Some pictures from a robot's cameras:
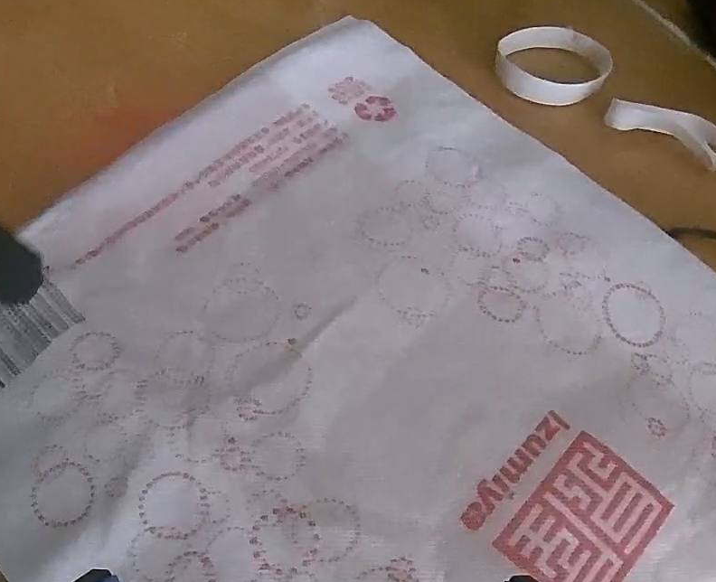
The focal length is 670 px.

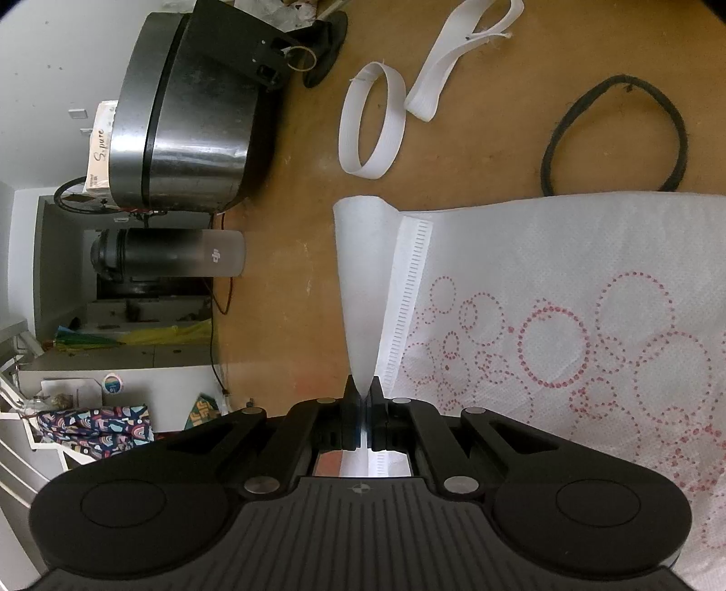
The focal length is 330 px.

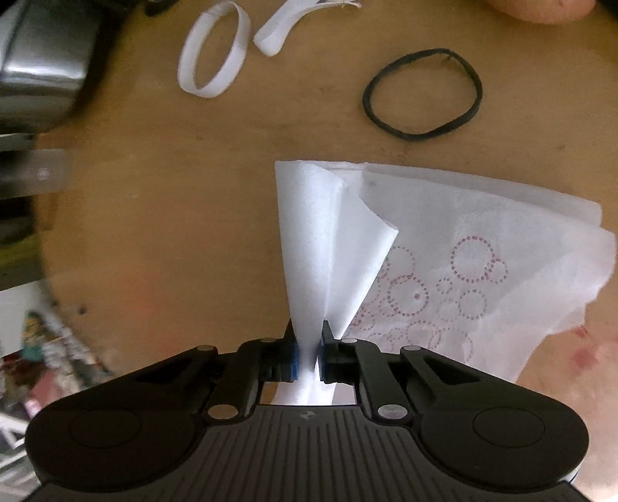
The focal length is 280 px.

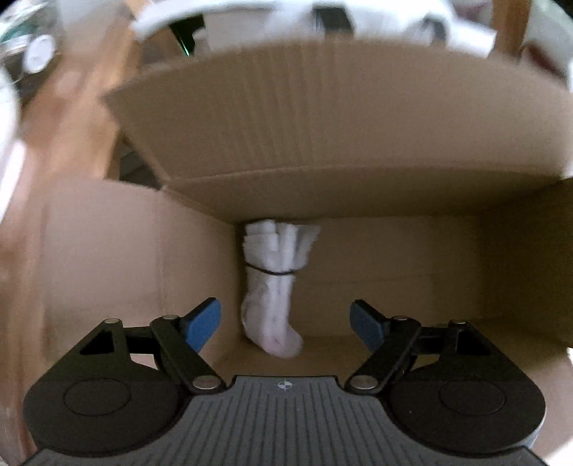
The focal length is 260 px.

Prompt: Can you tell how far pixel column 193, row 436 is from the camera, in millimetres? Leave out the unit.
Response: 38

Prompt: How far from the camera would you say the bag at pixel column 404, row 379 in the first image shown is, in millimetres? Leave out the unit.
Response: 225

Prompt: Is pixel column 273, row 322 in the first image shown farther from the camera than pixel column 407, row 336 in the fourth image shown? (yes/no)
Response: Yes.

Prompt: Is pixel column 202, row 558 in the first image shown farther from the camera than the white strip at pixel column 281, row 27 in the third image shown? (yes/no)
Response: Yes.

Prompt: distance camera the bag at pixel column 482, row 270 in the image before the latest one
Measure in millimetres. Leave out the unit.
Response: 138

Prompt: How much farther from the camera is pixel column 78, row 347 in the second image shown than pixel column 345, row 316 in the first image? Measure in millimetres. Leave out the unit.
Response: 1428

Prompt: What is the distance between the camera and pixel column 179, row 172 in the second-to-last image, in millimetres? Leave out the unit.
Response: 190

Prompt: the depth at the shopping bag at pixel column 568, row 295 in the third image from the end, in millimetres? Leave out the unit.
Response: 98

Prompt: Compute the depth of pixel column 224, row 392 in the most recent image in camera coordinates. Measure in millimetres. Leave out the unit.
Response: 52

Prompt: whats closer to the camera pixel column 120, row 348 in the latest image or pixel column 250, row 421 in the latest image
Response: pixel column 250, row 421 in the latest image

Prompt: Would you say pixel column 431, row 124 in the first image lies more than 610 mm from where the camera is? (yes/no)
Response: No.

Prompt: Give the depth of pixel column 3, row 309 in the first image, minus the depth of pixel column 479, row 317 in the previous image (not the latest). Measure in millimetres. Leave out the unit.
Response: 90

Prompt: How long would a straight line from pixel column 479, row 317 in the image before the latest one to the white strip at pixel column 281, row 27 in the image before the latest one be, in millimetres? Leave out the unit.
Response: 202

